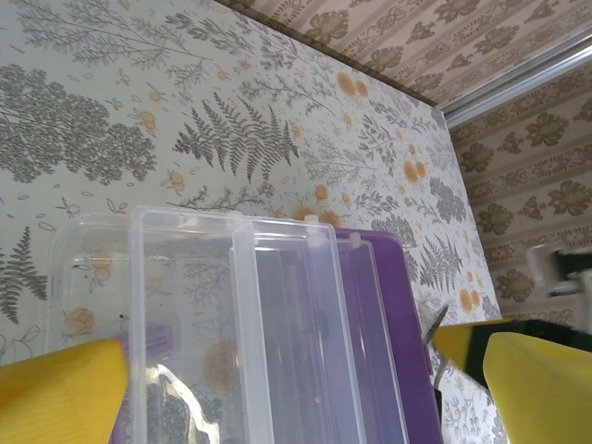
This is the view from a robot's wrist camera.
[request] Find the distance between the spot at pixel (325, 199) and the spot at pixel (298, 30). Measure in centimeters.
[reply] About 26.0 centimetres.
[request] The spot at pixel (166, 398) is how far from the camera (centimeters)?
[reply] About 26.2 centimetres.
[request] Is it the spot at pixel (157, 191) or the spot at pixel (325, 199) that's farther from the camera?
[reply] The spot at pixel (325, 199).
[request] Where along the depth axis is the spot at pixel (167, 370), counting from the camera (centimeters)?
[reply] About 26.8 centimetres.
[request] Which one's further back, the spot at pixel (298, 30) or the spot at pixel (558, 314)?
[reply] The spot at pixel (558, 314).
